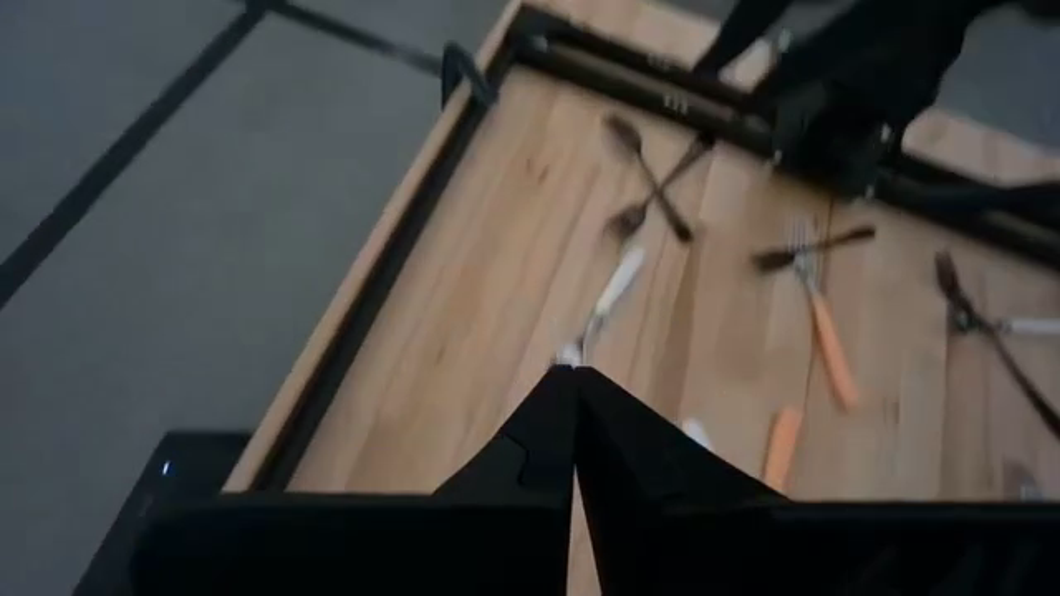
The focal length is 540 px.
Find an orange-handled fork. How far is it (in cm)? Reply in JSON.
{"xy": [840, 379], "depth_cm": 49.4}
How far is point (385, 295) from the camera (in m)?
0.467
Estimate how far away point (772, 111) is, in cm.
61.0
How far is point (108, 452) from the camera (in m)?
1.126
